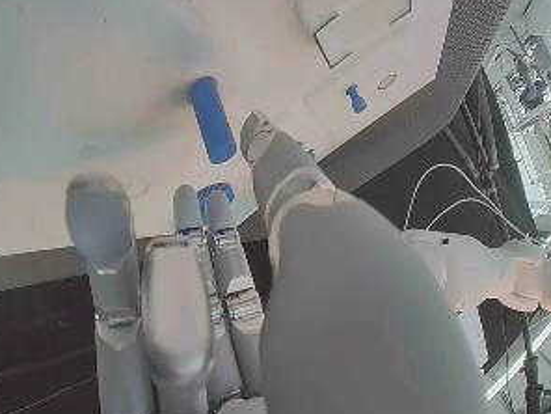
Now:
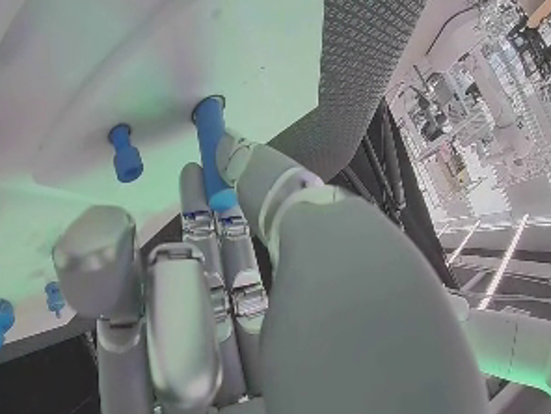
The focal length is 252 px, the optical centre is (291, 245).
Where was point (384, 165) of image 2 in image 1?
[480, 127]
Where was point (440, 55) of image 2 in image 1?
[537, 16]
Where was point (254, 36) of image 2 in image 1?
[414, 45]
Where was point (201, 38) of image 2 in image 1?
[395, 47]
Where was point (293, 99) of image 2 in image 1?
[423, 75]
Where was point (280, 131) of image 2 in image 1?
[411, 94]
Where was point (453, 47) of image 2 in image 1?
[549, 9]
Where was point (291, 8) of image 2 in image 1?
[432, 31]
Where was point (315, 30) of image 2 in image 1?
[441, 38]
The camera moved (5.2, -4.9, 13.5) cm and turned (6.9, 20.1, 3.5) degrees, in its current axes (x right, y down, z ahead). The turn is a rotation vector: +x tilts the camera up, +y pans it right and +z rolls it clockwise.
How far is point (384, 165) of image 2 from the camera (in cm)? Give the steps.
Same point in image 1: (480, 127)
Lens distortion: too large to triangulate
Estimated depth: about 66.3 cm
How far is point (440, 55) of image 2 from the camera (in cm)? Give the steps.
Same point in image 1: (537, 16)
Lens distortion: too large to triangulate
Estimated depth: about 211.0 cm
